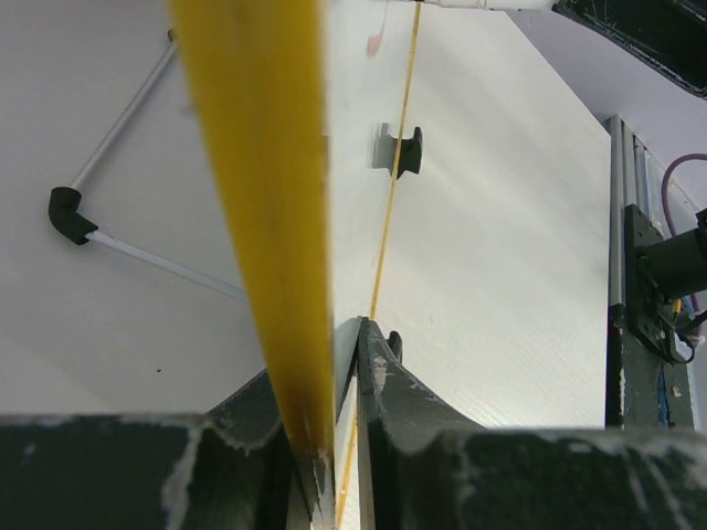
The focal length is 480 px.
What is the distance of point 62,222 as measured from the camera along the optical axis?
0.189 metres

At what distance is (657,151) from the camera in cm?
75.2

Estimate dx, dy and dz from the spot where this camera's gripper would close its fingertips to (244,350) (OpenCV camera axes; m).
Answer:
(-0.044, 0.020, 0.069)

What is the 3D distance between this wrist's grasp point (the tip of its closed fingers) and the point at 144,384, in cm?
9.1

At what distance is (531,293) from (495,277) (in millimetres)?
44

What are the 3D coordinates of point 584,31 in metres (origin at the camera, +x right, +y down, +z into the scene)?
(0.318, -0.322, 0.662)

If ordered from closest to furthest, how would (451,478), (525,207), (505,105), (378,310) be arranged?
(451,478), (378,310), (525,207), (505,105)

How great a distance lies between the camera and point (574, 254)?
0.449 metres

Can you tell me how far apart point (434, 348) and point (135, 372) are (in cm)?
17.3

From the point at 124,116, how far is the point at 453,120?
273mm

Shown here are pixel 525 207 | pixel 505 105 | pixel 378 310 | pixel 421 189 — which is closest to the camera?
pixel 378 310

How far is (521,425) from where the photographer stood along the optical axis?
31.4 centimetres

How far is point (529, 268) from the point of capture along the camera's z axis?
39.3cm

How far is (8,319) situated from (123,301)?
4.0 centimetres

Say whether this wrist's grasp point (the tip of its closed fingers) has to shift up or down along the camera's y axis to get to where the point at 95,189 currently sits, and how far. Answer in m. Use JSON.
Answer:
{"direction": "up", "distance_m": 0.052}

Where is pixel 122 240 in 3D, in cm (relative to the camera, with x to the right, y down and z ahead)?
(-10.0, -1.1, 20.3)

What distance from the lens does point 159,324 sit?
19.9 centimetres

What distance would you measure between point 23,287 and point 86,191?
1.95 inches

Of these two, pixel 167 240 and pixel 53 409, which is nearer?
pixel 53 409

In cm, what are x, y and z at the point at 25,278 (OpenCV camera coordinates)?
(-12.4, 0.5, 17.5)

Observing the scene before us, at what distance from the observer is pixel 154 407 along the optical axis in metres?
0.186

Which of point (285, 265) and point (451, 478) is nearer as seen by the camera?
point (451, 478)

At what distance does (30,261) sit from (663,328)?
51.9 cm

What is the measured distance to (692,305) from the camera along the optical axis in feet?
1.756

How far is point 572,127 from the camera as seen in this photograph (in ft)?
1.867

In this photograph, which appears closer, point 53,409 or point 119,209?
point 53,409

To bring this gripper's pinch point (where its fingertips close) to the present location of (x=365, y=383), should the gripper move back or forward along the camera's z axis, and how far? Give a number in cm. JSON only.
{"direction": "back", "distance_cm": 5.7}
